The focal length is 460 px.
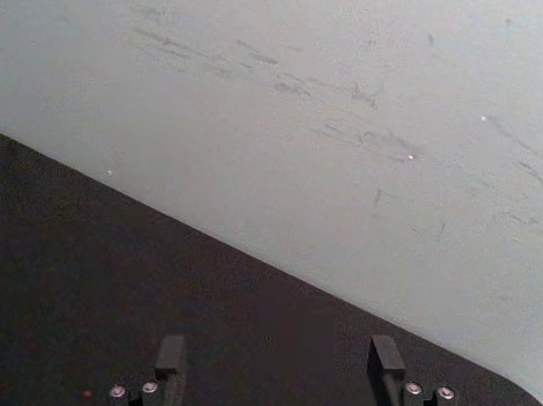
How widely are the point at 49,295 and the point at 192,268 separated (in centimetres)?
12.1

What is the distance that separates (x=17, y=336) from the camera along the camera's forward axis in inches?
11.04

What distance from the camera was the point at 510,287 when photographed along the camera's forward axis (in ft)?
1.347

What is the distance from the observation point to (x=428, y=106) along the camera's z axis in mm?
374

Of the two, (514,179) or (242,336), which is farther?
(514,179)

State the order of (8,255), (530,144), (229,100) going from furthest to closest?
(229,100) → (530,144) → (8,255)

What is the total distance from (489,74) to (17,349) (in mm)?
384

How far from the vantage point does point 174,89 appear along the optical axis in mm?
422

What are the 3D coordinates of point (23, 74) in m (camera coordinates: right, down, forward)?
(-0.254, -0.132, 0.457)

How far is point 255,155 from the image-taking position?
0.425 meters

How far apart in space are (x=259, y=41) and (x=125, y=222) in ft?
0.665

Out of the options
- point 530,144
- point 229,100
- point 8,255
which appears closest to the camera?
point 8,255

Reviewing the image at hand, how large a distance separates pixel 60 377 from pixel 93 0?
327 millimetres

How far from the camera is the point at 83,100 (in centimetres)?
45.0

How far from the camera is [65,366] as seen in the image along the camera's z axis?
27.7 centimetres

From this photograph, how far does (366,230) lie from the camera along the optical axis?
424 millimetres

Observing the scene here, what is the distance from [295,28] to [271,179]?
0.135 metres

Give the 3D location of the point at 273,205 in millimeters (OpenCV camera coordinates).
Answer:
(2, 2, 438)

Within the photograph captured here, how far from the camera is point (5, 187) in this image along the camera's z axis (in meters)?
0.395

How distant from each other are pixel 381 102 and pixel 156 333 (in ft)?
0.837

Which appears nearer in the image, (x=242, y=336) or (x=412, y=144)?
(x=242, y=336)

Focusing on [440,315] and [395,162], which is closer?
[395,162]

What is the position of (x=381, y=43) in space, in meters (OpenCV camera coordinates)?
(0.087, -0.127, 0.366)
